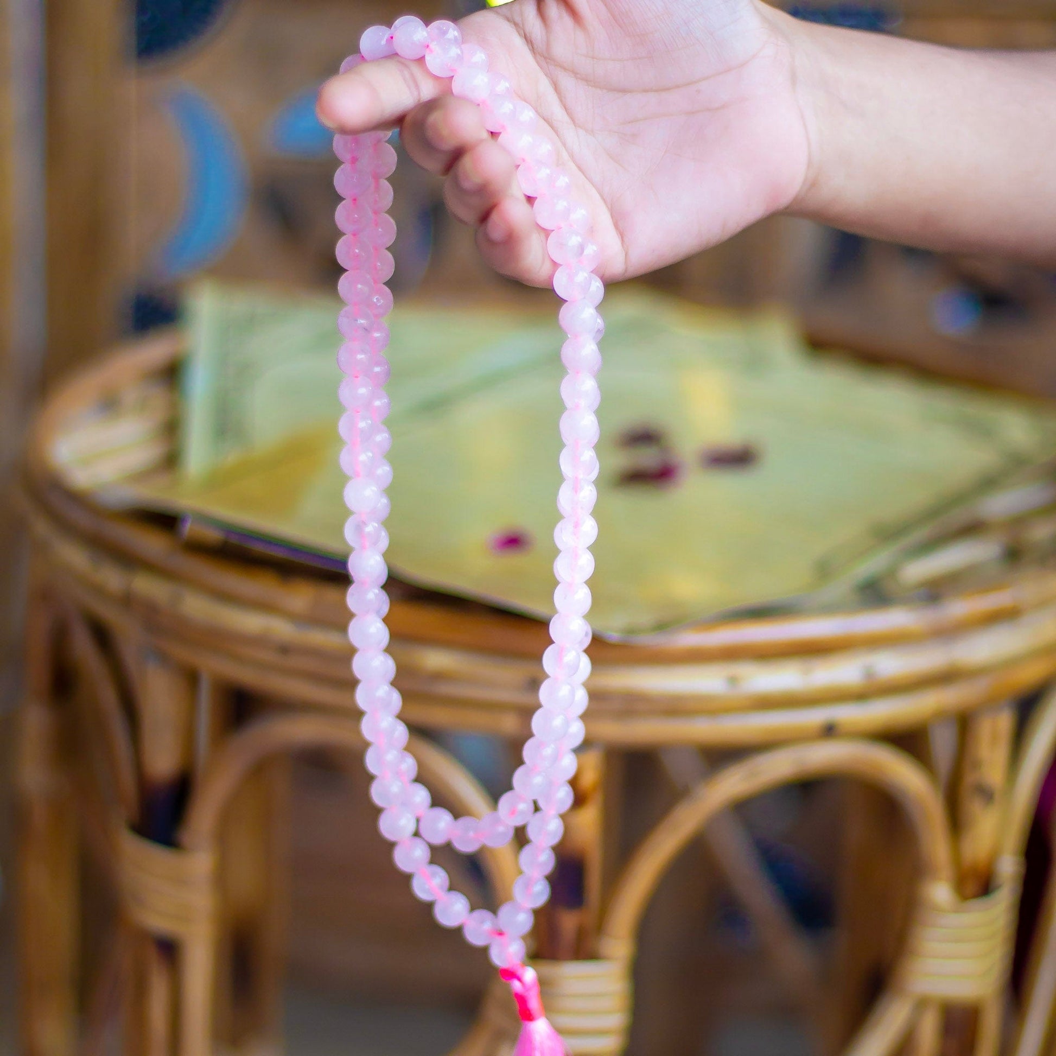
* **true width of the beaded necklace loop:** 6.0 cm.
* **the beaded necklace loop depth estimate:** 44.3 cm.
